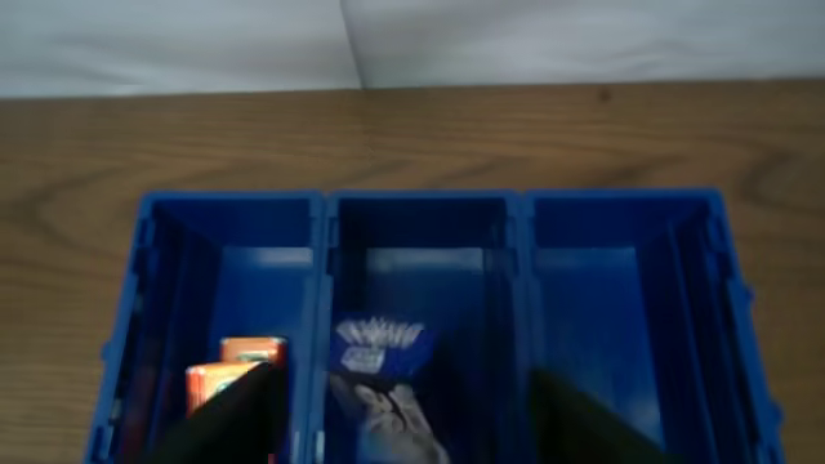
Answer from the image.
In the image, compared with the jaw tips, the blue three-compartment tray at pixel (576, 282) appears higher.
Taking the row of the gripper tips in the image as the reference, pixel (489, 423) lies below it.
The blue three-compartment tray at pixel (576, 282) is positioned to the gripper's right.
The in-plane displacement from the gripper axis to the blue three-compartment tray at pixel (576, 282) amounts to 10.6 cm to the right and 8.5 cm down.
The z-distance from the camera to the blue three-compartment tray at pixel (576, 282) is 27.8 cm.
